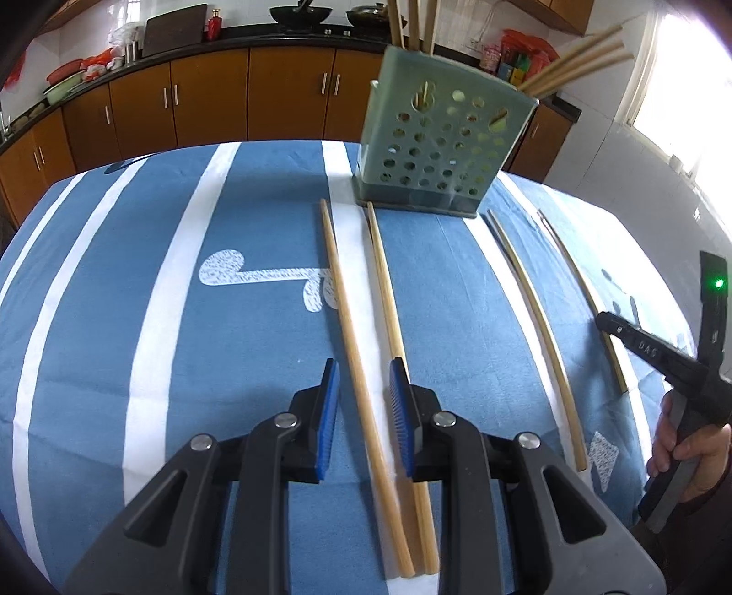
Give the pixel coordinates of a green perforated holder.
Answer:
column 439, row 151
